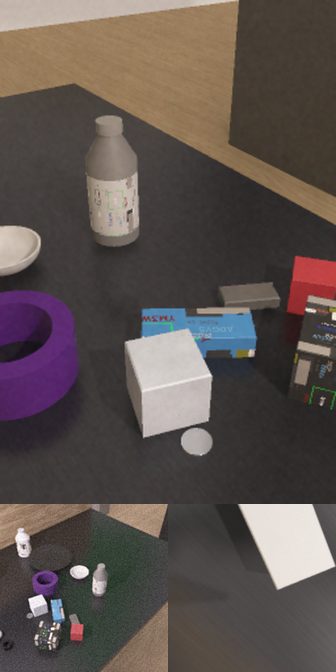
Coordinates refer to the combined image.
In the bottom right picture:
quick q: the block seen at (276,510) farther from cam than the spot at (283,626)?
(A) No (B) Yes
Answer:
(A)
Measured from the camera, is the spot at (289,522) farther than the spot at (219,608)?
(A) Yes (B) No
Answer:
(B)
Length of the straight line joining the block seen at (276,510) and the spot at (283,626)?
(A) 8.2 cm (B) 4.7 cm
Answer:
(A)
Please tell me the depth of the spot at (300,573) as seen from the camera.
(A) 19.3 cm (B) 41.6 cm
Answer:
(A)
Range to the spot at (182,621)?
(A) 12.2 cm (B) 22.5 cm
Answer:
(B)
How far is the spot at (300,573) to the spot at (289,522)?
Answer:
2.8 cm.
